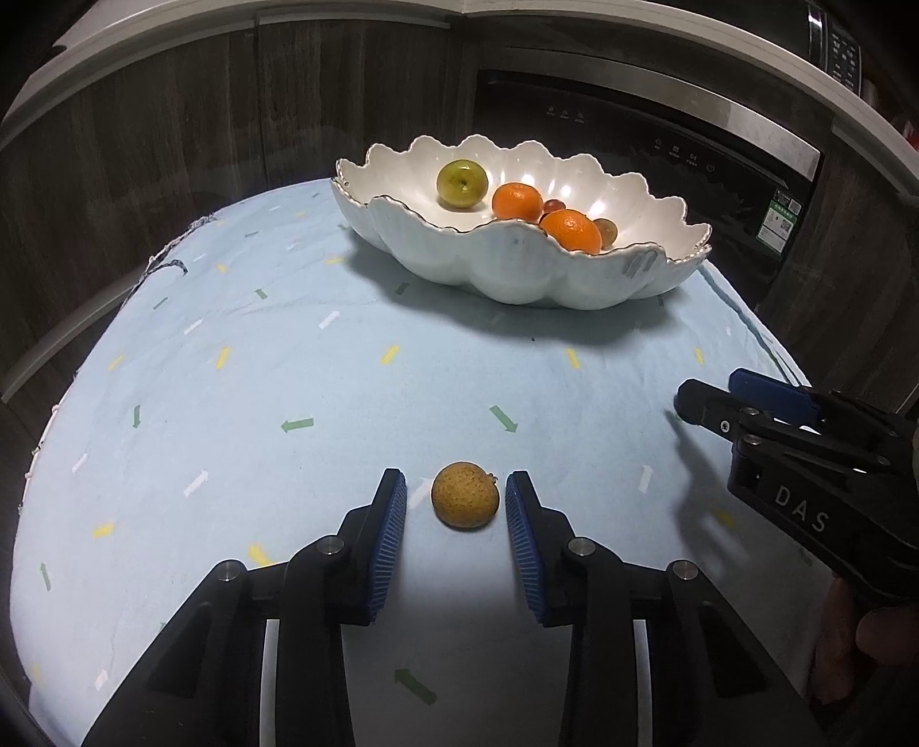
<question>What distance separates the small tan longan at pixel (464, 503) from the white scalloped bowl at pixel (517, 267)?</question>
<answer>Around 10.5cm</answer>
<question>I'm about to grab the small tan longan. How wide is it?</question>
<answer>Around 2.3cm</answer>
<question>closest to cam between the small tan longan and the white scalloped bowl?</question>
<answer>The small tan longan</answer>
